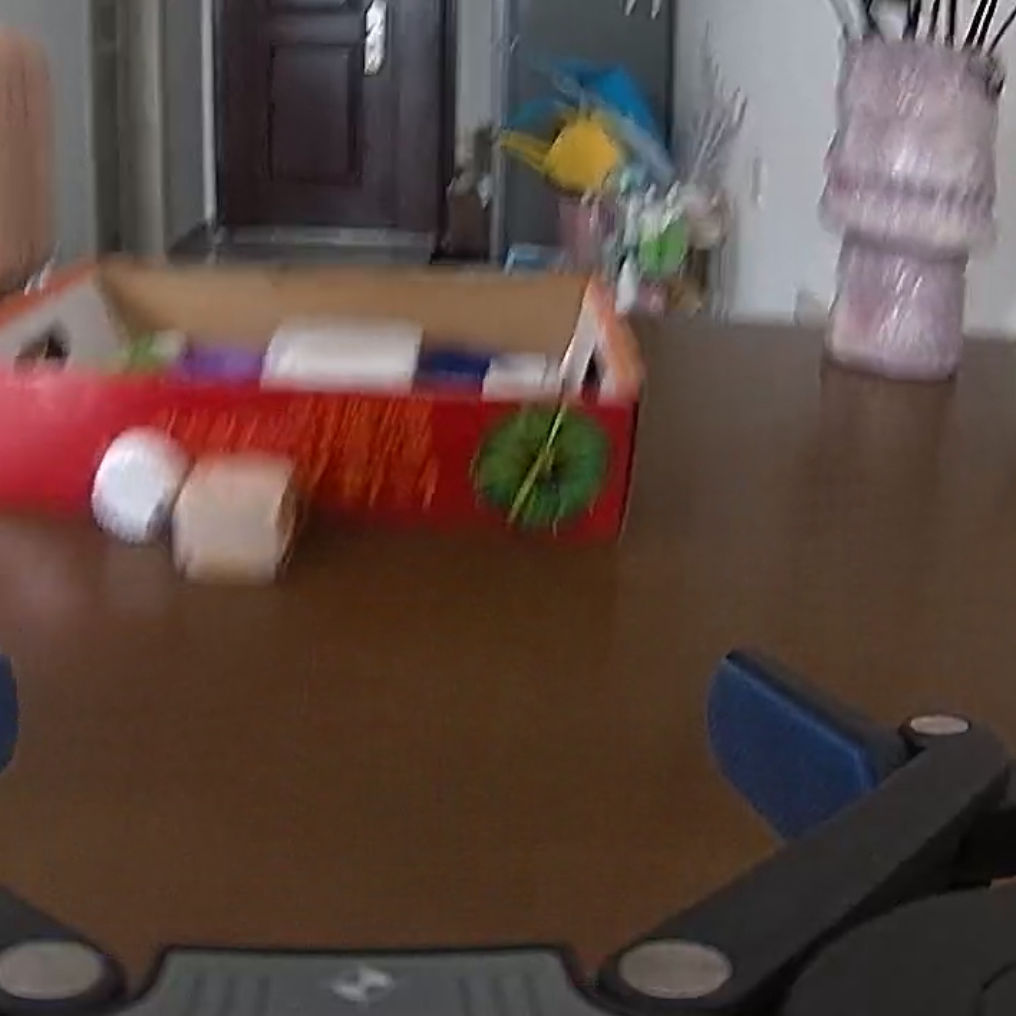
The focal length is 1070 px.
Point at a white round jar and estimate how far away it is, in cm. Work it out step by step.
Location: (139, 487)
Edges: (117, 539), (155, 432)
Span in the image = sqrt((155 - 117)^2 + (539 - 432)^2) = 114 px
True span ≈ 5.1 cm
Depth = focal length * true span / span in the image = 1070 * 5.1 / 114 = 47.9 cm
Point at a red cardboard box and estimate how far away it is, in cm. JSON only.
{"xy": [304, 454], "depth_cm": 45.8}
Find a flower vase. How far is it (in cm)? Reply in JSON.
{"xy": [909, 201], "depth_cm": 65.9}
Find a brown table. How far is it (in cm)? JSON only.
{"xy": [363, 660], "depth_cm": 37.1}
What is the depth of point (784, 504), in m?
0.493
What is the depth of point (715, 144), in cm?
240.9
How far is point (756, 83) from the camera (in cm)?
200.4
